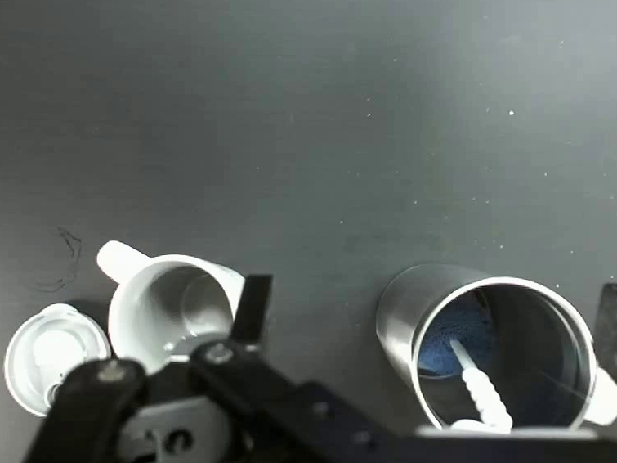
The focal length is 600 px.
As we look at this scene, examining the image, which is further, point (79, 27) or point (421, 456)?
point (79, 27)

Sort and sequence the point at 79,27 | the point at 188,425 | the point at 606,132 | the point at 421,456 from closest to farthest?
the point at 421,456, the point at 188,425, the point at 606,132, the point at 79,27

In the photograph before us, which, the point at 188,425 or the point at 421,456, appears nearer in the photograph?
the point at 421,456

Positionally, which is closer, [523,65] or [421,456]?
[421,456]

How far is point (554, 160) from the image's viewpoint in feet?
1.663

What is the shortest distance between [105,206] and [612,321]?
0.459 meters

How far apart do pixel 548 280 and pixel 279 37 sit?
312 mm

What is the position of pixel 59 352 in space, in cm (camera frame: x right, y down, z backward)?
(-21.0, 10.3, -51.2)

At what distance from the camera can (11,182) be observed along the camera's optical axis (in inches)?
21.11

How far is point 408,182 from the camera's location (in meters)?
0.514

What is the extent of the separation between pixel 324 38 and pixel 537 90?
18.9cm

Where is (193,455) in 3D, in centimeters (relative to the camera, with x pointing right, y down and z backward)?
(-2.2, 4.3, -11.6)

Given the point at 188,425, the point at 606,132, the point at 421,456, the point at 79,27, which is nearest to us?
the point at 421,456

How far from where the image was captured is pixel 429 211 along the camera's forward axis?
0.512m

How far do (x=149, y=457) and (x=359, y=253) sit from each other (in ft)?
1.338

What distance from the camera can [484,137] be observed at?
51.2 cm

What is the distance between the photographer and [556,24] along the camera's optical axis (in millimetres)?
512

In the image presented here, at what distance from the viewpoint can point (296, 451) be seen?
8.7 centimetres

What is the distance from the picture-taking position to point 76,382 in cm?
10.6

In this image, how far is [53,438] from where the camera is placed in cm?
9.2

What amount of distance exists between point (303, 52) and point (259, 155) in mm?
98

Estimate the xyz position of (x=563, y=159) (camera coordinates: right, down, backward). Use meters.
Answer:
(0.218, -0.061, -0.506)

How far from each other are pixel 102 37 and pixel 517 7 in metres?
0.364
